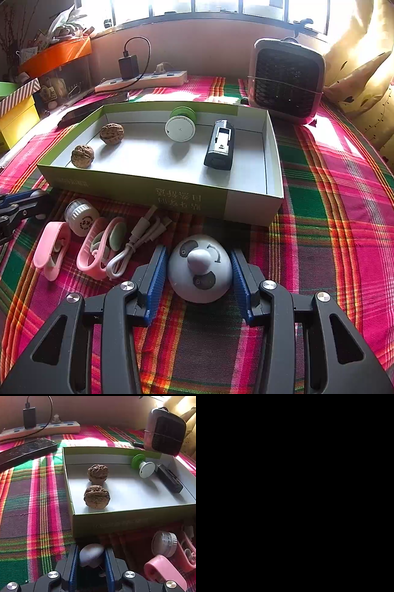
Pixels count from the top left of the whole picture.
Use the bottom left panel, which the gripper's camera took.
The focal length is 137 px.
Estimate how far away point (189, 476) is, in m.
0.212
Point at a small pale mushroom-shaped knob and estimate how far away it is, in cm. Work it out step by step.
Position in the image: (91, 554)
Opposite edges: (90, 566), (92, 543)
Size in the image = sqrt((92 - 90)^2 + (566 - 543)^2) = 23 px
Actual size ≈ 1.9 cm
Distance from the camera = focal length * actual size / size in the image = 137 * 1.9 / 23 = 11.3 cm
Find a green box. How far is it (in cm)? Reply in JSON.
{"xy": [135, 522], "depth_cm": 13.5}
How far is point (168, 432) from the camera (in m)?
0.259
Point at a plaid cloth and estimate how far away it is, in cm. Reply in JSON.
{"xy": [8, 523], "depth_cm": 14.0}
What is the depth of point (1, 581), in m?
0.097
